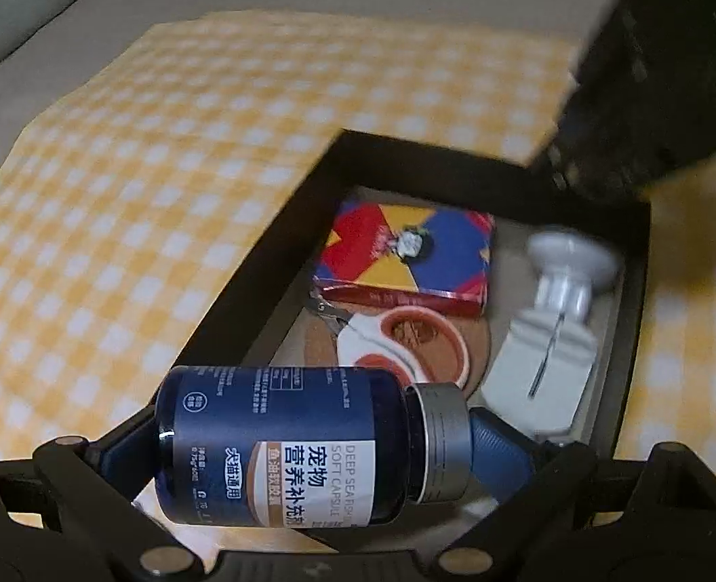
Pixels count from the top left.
Straight-line distance, the spot at [498, 557] to the spot at [429, 202]?
(a) 0.139 m
(b) 0.247 m
b
Would you say the spot at [73, 426] lies more than 0.13 m from where the camera is?
(a) No
(b) Yes
b
Which is closest to the camera between the spot at [468, 163] and the spot at [107, 235]?
(a) the spot at [468, 163]
(b) the spot at [107, 235]
a
Is the spot at [498, 557] less than 0.025 m out from the lens?
(a) No
(b) Yes
a
Distance from the spot at [7, 0] to the spot at [468, 163]?
(a) 1.424 m
(b) 0.893 m
(c) 0.560 m
b
How far into the scene is the spot at [429, 202], counting from the camera?
(a) 0.060 m
(b) 0.133 m
(c) 0.292 m
(d) 0.027 m
c
